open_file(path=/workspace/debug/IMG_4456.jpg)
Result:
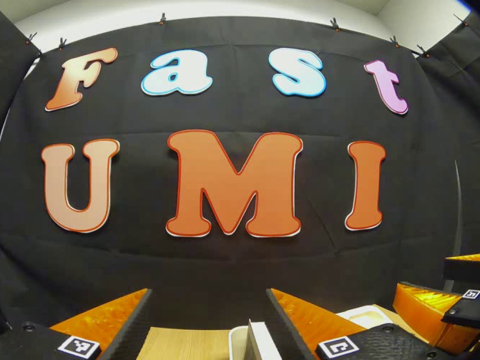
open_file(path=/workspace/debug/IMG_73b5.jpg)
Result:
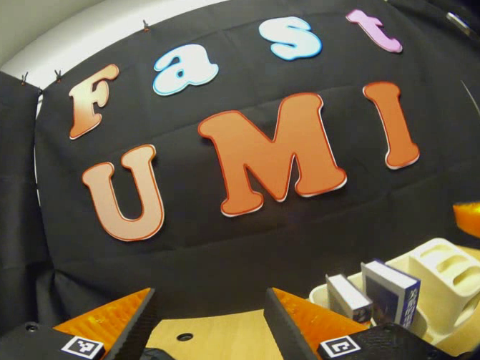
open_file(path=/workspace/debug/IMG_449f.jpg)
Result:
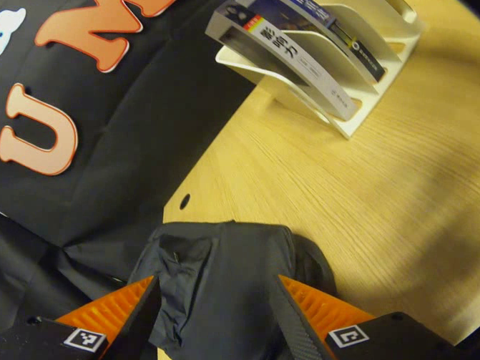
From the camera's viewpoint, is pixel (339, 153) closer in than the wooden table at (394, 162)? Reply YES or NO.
NO.
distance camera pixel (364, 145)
It's 0.290 m away.
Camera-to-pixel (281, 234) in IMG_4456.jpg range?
0.656 m.
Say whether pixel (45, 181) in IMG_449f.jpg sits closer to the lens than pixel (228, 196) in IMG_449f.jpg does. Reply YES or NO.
NO.
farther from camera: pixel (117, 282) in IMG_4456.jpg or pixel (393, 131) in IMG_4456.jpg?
I'd go with pixel (393, 131) in IMG_4456.jpg.
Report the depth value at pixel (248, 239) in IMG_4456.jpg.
The camera is 0.650 m from pixel (248, 239) in IMG_4456.jpg.
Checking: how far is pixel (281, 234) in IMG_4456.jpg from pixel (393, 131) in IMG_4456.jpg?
Just about 0.620 m.
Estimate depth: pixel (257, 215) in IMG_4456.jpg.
0.648 m from the camera.
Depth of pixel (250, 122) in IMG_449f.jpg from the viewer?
Maybe 0.614 m.
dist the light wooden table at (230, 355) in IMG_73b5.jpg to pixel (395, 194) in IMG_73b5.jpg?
The distance is about 0.711 m.
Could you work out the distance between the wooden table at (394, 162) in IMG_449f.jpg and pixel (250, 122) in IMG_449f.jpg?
It's about 0.435 m.
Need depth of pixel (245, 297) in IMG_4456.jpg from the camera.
0.652 m.
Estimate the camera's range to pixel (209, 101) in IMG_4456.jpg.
Its depth is about 0.663 m.
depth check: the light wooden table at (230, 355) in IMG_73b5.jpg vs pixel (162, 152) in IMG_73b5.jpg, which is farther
pixel (162, 152) in IMG_73b5.jpg
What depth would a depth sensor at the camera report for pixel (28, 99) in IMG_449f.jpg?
Maybe 0.442 m.
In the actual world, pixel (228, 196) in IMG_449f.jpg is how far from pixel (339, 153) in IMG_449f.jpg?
I'd say 0.273 m.
